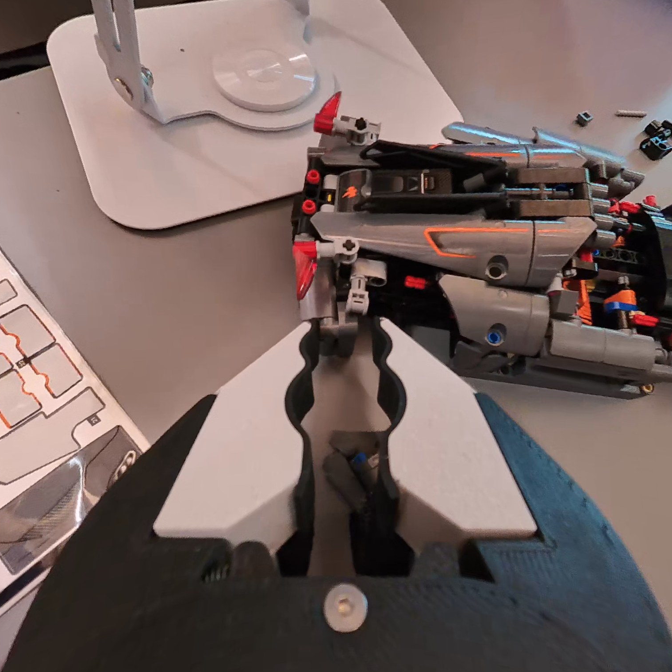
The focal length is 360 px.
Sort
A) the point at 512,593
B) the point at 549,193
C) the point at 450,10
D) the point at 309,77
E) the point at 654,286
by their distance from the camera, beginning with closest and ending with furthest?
1. the point at 512,593
2. the point at 549,193
3. the point at 654,286
4. the point at 309,77
5. the point at 450,10

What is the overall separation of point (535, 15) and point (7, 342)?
42.9cm

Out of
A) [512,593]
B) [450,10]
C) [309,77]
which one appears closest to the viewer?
[512,593]

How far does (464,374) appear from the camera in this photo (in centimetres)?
17.1

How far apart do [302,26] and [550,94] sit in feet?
0.597

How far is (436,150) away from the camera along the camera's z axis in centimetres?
15.3

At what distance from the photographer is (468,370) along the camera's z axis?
166 millimetres

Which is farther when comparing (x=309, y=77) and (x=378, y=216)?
(x=309, y=77)

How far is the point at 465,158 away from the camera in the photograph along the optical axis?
0.489 ft

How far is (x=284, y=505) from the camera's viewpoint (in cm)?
6.7

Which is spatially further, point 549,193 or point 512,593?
point 549,193

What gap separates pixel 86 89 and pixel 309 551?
0.276 metres

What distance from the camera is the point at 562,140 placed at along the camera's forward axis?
17.3 centimetres

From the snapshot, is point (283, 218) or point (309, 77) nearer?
point (283, 218)

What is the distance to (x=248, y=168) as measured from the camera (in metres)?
0.210

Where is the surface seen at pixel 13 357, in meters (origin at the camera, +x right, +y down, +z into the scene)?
(-0.141, 0.010, 0.161)

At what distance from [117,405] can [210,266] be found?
7.9 centimetres

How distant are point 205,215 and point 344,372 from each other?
0.365 feet

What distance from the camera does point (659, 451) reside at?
170 millimetres

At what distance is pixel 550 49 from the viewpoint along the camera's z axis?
289mm

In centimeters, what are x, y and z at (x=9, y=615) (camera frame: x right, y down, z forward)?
(-11.7, 10.1, 12.5)

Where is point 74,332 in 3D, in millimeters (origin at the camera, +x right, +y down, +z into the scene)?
(-119, -1, 168)

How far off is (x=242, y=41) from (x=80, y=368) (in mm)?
218
